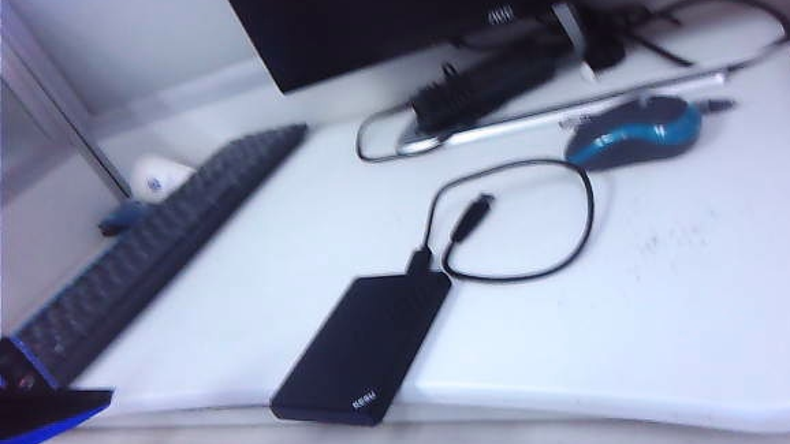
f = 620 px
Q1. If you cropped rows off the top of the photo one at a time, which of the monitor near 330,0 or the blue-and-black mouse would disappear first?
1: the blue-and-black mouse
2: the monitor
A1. 2

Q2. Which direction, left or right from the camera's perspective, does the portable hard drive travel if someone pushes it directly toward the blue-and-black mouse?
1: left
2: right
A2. 2

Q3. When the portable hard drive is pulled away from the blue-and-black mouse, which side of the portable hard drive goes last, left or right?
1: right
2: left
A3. 1

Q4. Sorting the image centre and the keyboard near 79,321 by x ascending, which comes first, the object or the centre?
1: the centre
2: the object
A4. 2

